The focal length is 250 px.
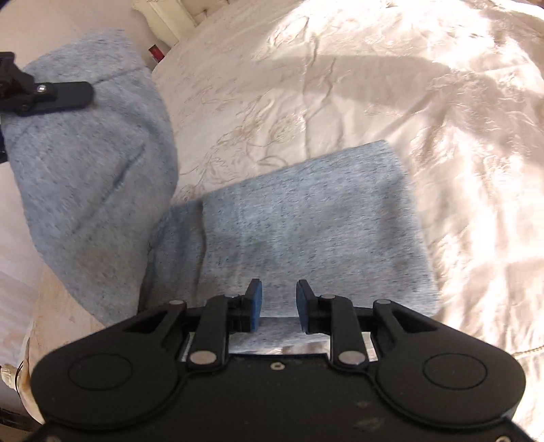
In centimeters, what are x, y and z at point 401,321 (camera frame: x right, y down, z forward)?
(4.2, 3.4, 7.7)

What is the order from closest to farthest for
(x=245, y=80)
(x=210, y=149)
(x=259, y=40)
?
(x=210, y=149) → (x=245, y=80) → (x=259, y=40)

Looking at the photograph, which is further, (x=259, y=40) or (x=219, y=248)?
(x=259, y=40)

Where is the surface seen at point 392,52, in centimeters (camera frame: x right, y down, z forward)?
(18.7, -28.7, 32.1)

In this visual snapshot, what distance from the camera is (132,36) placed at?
121.7 centimetres

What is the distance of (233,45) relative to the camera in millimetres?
696

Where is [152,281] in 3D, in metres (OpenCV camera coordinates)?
(-0.164, 0.072, 0.293)

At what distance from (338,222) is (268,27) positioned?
2.654 feet

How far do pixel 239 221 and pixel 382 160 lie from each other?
164 mm

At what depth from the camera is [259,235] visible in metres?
0.258

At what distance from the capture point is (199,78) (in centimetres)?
63.6

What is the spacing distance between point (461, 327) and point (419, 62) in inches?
14.18

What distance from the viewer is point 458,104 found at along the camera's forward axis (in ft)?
0.735

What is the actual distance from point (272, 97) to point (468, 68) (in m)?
0.320

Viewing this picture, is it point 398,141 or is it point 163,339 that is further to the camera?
point 398,141

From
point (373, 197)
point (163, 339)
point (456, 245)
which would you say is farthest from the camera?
point (373, 197)

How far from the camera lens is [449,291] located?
163 millimetres

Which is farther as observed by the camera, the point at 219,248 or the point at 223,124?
the point at 223,124

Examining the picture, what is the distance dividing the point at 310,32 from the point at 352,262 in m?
0.608

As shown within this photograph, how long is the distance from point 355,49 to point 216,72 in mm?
393

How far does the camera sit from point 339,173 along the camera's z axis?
9.83 inches

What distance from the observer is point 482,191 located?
6.99 inches

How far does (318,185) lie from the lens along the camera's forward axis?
10.03 inches
